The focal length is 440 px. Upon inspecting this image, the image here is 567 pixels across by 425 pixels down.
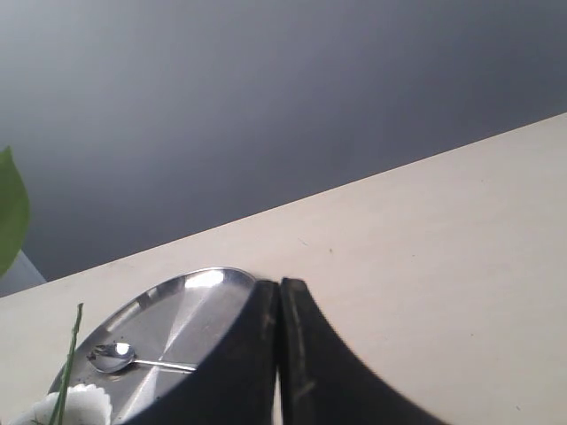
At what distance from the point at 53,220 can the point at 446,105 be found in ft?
3.18

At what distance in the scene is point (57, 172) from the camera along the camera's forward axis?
1.02 meters

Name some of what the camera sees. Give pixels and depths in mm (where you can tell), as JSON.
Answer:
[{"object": "plate", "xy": [182, 309], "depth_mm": 549}, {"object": "green leaf", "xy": [10, 207]}]

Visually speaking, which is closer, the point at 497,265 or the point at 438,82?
the point at 497,265

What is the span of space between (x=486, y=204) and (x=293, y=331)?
48.4 centimetres

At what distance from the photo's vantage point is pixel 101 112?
94.6 cm

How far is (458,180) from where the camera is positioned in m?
0.58

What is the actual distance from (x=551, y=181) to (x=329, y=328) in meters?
0.51

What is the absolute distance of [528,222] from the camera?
452 millimetres

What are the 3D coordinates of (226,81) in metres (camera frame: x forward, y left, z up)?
(0.908, 0.116, 0.237)

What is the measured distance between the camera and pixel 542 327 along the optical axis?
1.116 ft

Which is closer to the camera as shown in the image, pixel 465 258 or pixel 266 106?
pixel 465 258

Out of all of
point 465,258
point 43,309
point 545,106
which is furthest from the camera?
point 545,106

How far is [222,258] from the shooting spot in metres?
0.65

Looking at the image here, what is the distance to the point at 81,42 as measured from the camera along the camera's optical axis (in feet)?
2.87

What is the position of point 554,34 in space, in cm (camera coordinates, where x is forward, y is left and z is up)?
(87.3, -53.9, 32.0)

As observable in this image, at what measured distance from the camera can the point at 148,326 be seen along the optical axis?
0.53 meters

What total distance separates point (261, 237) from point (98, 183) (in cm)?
56.0
